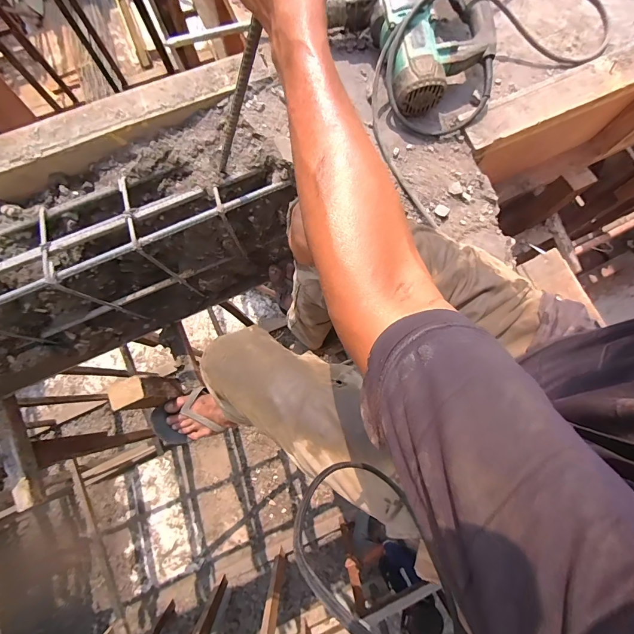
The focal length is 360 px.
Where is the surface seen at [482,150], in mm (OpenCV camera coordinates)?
(285, -287, 622)

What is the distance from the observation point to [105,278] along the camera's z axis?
2.468 feet

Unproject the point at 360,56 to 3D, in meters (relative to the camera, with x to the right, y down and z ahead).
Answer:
(0.079, -0.469, 0.650)

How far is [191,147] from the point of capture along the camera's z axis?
63.0 cm

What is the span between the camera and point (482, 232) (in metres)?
0.600

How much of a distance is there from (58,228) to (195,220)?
24.5 centimetres

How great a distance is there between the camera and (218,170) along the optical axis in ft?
2.071

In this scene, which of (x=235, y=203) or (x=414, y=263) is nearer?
(x=414, y=263)

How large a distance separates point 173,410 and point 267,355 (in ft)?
1.498

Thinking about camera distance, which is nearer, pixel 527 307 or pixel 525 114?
pixel 527 307

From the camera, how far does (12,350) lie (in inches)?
29.38

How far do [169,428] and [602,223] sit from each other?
101.67 inches

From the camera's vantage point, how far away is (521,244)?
0.985 metres

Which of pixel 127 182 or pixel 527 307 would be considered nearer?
pixel 527 307

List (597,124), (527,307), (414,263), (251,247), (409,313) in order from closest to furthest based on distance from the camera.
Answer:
(409,313) → (414,263) → (527,307) → (251,247) → (597,124)

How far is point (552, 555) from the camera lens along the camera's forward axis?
0.121m

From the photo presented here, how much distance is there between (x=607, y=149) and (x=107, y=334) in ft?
4.613

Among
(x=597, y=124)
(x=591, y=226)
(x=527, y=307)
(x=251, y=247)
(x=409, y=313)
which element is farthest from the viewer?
(x=591, y=226)

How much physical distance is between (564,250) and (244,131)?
909mm

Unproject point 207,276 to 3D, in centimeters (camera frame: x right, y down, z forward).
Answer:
(-25.3, -9.3, 83.6)

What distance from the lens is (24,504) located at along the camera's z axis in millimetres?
836

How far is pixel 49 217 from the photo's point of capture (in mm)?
623

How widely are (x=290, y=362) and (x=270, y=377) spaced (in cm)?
3.5
